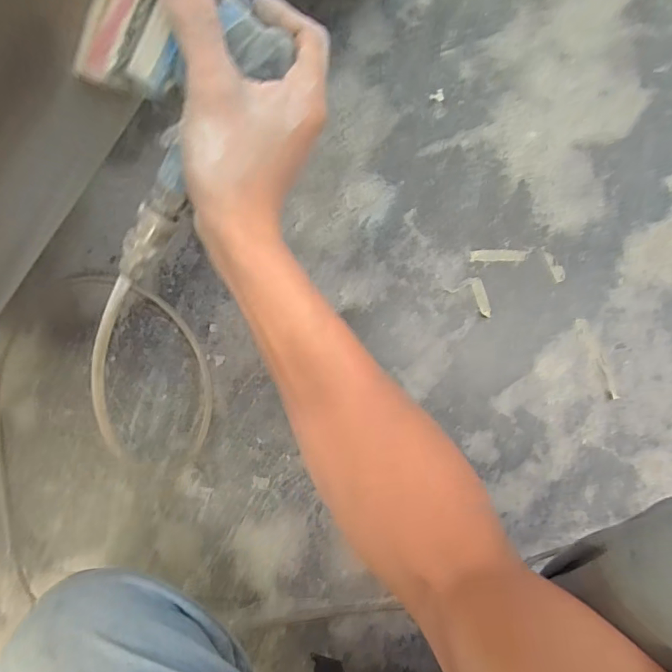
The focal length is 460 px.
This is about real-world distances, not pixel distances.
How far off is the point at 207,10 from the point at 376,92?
437 millimetres

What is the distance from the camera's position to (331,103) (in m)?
0.66

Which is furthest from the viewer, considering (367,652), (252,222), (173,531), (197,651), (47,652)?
(173,531)

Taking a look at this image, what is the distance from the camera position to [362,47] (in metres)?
0.66

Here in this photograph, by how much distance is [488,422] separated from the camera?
1.885ft

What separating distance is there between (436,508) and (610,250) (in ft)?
1.56

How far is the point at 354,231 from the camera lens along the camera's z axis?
63.4cm

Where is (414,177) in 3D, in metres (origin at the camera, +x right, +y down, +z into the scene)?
(0.106, -0.200, 0.626)

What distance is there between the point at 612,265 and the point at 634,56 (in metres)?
0.26

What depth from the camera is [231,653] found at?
41.8cm

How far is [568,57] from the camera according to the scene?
61.5 cm

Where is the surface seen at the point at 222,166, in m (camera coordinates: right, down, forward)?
(-0.057, -0.086, 0.261)

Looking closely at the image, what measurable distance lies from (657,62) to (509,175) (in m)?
0.22

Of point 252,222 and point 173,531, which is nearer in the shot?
point 252,222

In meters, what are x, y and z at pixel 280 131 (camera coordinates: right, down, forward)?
(-0.028, -0.107, 0.268)

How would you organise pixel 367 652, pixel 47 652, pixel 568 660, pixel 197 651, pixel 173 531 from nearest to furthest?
1. pixel 568 660
2. pixel 47 652
3. pixel 197 651
4. pixel 367 652
5. pixel 173 531

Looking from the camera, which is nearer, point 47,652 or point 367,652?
point 47,652

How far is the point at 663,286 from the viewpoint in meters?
0.55

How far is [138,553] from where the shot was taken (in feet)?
2.09

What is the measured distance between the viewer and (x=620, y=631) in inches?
7.67

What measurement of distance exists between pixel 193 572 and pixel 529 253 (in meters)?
0.62

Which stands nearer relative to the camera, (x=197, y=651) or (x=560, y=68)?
(x=197, y=651)

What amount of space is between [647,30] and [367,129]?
36.1 cm
